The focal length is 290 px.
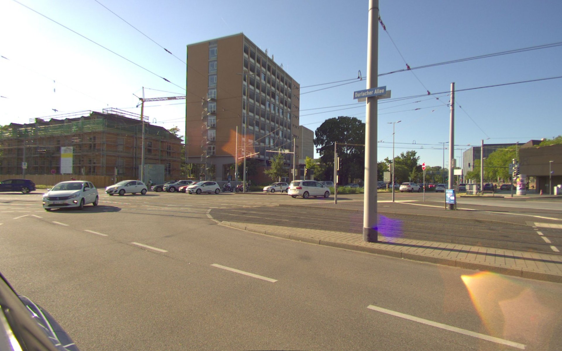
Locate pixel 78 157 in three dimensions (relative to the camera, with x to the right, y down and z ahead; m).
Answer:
(-38.49, -3.29, 56.69)

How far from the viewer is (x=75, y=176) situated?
49681 mm

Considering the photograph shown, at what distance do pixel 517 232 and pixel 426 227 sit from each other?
2.92 metres

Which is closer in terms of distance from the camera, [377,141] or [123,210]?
[377,141]

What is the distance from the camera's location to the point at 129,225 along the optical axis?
10.4 m

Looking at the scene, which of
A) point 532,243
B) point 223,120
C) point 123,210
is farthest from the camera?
point 223,120

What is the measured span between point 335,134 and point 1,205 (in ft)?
234

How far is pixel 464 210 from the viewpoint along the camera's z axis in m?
17.3

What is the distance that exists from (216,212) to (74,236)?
757 centimetres

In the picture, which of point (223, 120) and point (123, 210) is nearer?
point (123, 210)

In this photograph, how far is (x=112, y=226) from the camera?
1010 cm

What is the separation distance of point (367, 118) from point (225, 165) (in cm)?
7001

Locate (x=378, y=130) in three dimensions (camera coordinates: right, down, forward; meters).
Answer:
(2.61, -1.10, 7.49)

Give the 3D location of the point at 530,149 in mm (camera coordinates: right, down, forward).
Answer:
(42392, -4156, 48815)

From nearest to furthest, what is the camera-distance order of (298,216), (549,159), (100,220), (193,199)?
(100,220) < (298,216) < (193,199) < (549,159)

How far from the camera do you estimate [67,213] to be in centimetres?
1371

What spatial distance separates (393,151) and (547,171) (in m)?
23.0

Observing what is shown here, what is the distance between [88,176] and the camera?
5495 cm

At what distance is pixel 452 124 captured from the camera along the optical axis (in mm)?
18101

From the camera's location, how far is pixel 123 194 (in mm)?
28506

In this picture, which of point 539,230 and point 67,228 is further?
point 539,230

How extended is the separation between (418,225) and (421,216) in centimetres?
317

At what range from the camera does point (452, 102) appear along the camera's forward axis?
18210 millimetres
